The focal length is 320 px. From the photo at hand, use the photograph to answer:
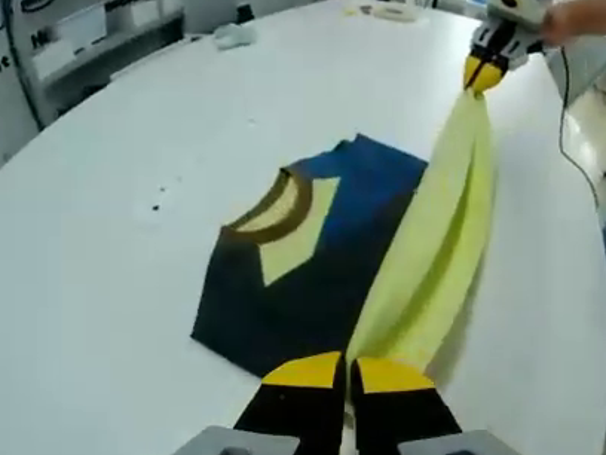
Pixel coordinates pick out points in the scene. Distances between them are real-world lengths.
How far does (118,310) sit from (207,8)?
87.66 inches

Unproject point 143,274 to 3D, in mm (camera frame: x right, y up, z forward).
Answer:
(-179, -52, 318)

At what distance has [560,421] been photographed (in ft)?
0.581

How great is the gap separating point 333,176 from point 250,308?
0.203 m

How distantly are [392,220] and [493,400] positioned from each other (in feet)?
0.735

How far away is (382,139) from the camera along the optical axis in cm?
46.4

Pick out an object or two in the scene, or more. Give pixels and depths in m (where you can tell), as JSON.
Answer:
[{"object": "round white table", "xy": [77, 305]}, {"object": "shirt", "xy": [315, 260], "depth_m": 0.319}]

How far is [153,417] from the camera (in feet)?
0.718

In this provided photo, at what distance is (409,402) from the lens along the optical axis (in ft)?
0.241

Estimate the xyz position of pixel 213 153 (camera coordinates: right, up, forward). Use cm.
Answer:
(-13.8, 10.8, 45.5)

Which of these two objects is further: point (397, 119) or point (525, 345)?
point (397, 119)

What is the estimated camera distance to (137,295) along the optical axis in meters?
0.301

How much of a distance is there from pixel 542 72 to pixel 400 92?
0.749 m

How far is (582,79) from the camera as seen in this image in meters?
0.602

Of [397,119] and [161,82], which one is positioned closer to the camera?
[397,119]

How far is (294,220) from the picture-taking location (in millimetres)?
356

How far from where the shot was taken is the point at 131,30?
5.115ft
